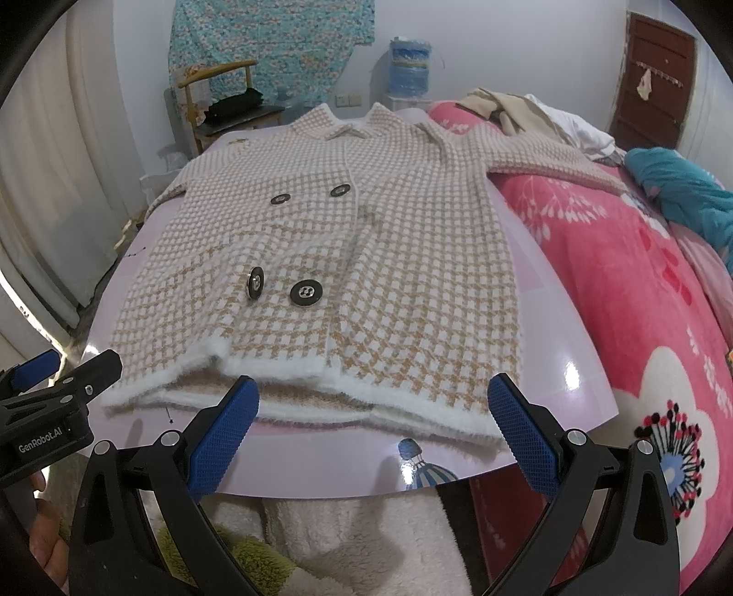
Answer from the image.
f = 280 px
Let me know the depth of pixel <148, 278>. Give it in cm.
25.5

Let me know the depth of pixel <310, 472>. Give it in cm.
15.8

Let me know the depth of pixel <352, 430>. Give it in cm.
17.6

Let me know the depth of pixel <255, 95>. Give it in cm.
104.7

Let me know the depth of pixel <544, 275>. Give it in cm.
26.6

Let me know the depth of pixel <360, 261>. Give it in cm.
25.4

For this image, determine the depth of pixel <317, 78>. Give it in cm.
134.3

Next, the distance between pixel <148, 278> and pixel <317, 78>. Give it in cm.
176.1

